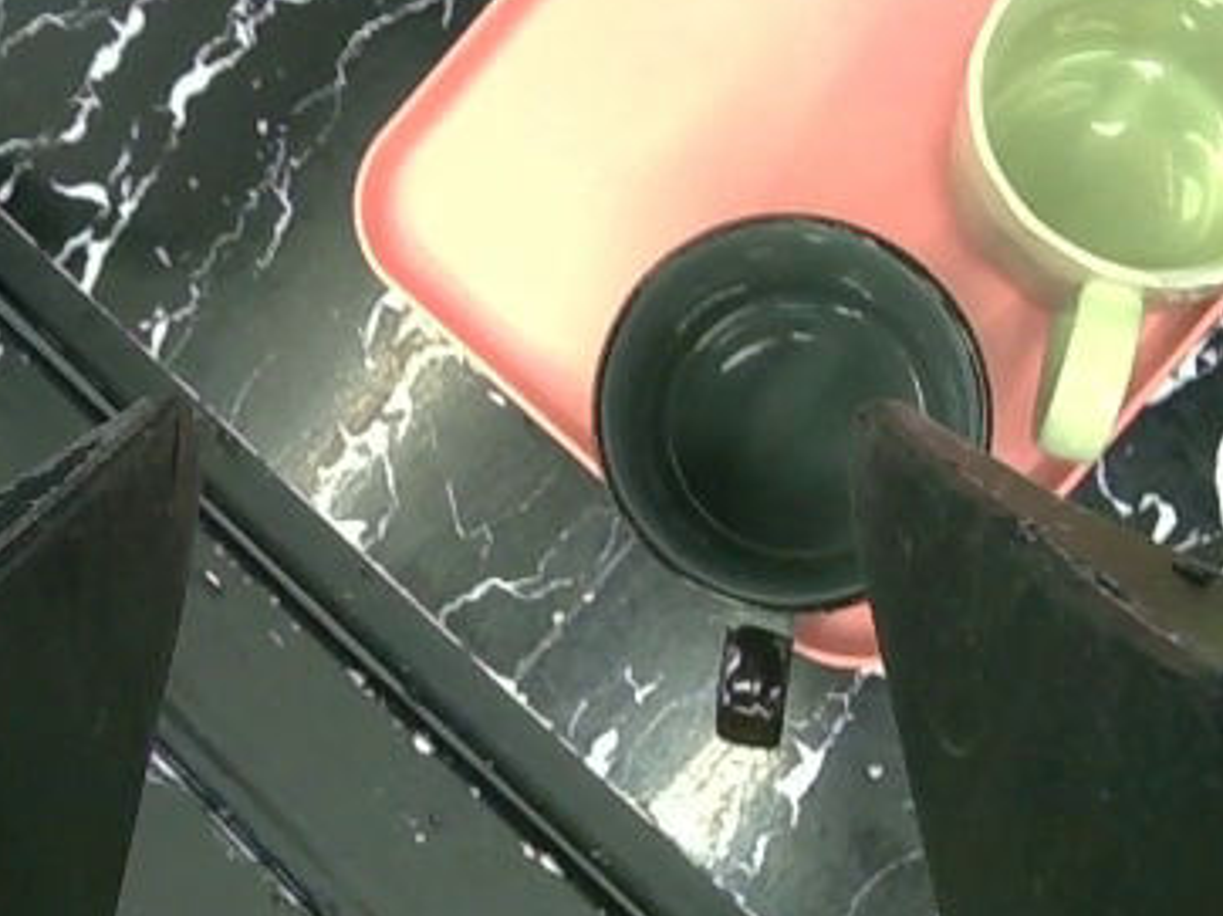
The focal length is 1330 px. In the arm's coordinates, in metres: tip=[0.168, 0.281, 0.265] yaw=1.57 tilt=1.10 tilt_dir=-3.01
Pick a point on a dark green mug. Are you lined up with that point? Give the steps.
Dark green mug: at (792, 400)
Spot straight below the gripper: (731, 500)
Gap right in the image ≈ 0.018 m
Gap up in the image ≈ 0.028 m
Image right, in the arm's axes = (cos(yaw), sin(yaw)) = (cos(1.57), sin(1.57)) = (0.001, 1.000)
Image up, in the arm's axes = (-sin(yaw), cos(yaw)) = (-1.000, 0.001)
Move = gap right × image right + gap up × image up = 0.018 × (0.001, 1.000) + 0.028 × (-1.000, 0.001) = (-0.028, 0.018) m
Goal = tip + move = (0.168, 0.281) + (-0.028, 0.018) = (0.140, 0.299) m
Length of the move = √((-0.028)² + 0.018²) = 0.033 m
Lined up (within 0.02 m)? 0.033 ≥ 0.02, so no
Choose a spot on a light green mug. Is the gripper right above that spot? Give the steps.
Light green mug: at (1174, 96)
Spot straight below the gripper: (731, 500)
Gap right in the image ≈ 0.126 m
Gap up in the image ≈ 0.109 m
Image right, in the arm's axes = (cos(yaw), sin(yaw)) = (cos(1.57), sin(1.57)) = (0.001, 1.000)
Image up, in the arm's axes = (-sin(yaw), cos(yaw)) = (-1.000, 0.001)
Move = gap right × image right + gap up × image up = 0.126 × (0.001, 1.000) + 0.109 × (-1.000, 0.001) = (-0.109, 0.126) m
Goal = tip + move = (0.168, 0.281) + (-0.109, 0.126) = (0.059, 0.407) m
Length of the move = √((-0.109)² + 0.126²) = 0.167 m
Lined up (within 0.02 m)? 0.167 ≥ 0.02, so no
